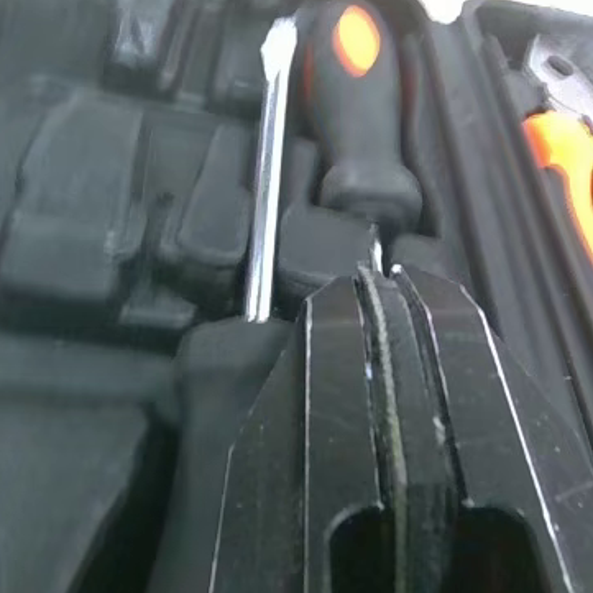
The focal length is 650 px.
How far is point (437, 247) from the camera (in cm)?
12.9
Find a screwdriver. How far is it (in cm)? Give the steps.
Position in the image: (352, 86)
Opposite edges: (313, 126), (399, 112)
Size in pixels = √((399 − 313)² + (126 − 112)²) = 87 px
True size ≈ 2.3 cm
Depth = focal length × true size ÷ size in pixels = 650 × 2.3 ÷ 87 = 17.2 cm
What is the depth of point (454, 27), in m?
0.20
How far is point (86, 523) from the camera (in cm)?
8.5
